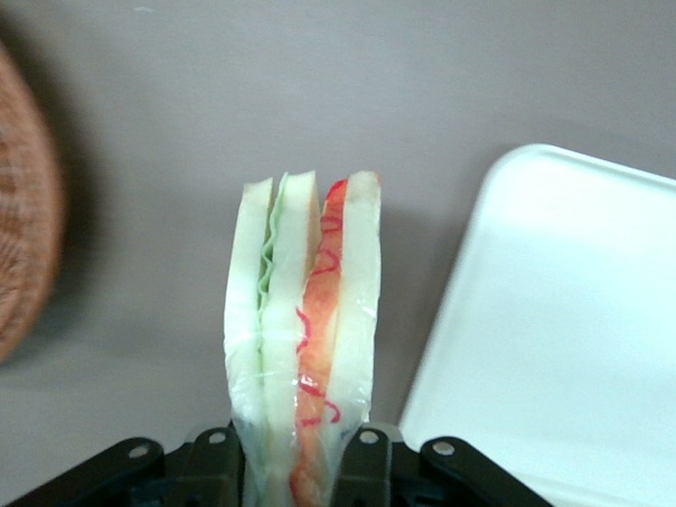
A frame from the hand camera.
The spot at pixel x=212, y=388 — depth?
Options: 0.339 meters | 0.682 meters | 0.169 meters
0.339 meters
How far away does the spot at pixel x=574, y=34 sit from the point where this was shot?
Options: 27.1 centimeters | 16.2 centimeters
27.1 centimeters
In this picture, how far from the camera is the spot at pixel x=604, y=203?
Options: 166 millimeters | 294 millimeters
294 millimeters
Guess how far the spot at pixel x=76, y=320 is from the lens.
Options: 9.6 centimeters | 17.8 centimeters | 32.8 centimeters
32.8 centimeters
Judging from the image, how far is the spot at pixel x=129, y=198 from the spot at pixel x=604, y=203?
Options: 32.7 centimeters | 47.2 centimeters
32.7 centimeters
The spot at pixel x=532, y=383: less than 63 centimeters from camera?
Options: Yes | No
Yes
